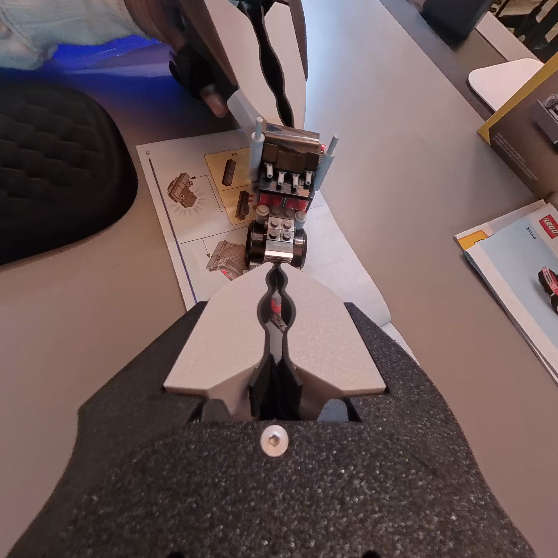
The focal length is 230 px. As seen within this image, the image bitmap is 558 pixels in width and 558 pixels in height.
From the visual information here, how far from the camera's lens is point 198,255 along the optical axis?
0.16 metres

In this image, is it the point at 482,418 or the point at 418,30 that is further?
the point at 418,30

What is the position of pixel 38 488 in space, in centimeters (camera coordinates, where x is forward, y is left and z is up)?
(11.0, 11.3, -9.8)

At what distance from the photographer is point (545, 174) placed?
22.6 cm

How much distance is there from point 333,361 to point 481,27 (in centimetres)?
55.3

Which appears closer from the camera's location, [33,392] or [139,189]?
[33,392]

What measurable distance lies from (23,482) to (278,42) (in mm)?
271

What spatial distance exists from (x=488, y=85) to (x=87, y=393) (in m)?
0.49

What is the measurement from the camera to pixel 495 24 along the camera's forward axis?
1.158 feet

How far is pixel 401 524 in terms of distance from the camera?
4.0 cm

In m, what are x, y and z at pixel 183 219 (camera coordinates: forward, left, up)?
(0.168, 0.069, 0.043)

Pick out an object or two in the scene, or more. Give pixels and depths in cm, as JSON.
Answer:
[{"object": "model", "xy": [284, 187], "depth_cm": 13.8}, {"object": "black padded cushion", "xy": [54, 166], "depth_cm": 14.5}]

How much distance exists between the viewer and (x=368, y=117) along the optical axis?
238 mm

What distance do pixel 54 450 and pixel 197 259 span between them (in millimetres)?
121

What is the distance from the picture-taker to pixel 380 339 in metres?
0.08

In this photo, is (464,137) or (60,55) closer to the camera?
(60,55)

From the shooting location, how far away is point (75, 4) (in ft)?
0.46

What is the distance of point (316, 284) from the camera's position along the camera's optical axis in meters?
0.11
